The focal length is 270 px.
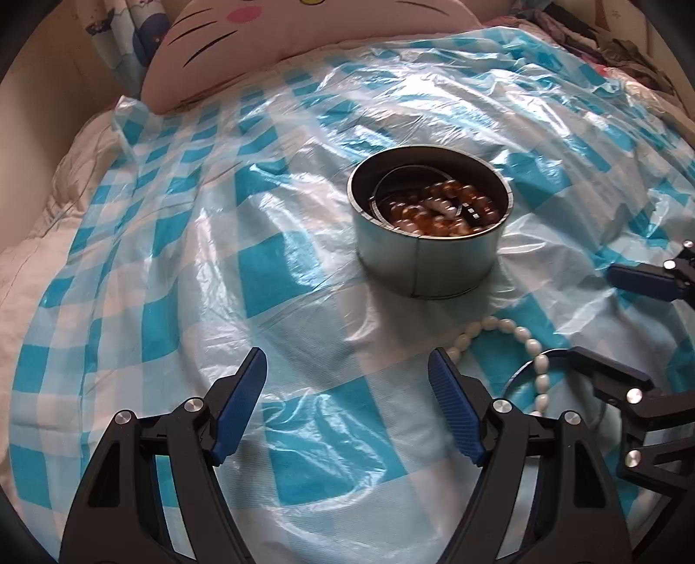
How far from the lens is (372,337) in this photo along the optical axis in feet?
0.458

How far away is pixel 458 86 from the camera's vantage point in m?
0.256

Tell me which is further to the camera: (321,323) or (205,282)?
(205,282)

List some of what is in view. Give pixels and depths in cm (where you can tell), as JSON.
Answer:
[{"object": "blue-checked plastic sheet", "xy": [269, 277], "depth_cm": 16.7}, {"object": "round metal tin", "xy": [427, 260], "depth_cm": 12.7}, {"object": "thin silver bangle", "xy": [519, 375]}, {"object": "white bead bracelet", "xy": [527, 342]}]

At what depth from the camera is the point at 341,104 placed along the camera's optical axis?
1.002 feet

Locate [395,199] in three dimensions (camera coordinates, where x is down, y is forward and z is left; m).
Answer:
(-0.056, 0.173, -0.034)

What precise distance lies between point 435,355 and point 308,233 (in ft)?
0.394

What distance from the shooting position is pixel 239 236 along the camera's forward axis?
193mm

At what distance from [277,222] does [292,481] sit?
0.553 ft

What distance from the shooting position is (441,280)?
13.8cm

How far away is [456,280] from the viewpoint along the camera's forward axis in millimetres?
139

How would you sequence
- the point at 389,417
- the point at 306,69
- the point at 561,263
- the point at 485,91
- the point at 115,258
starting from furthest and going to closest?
the point at 306,69
the point at 485,91
the point at 115,258
the point at 561,263
the point at 389,417

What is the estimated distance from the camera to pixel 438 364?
105mm

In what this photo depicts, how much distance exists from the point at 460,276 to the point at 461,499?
0.371 feet

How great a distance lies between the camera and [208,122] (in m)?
0.456

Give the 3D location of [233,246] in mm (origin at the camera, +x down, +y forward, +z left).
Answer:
(-28, 188, 84)

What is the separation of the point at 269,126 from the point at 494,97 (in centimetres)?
31.6

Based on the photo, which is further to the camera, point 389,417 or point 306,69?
point 306,69
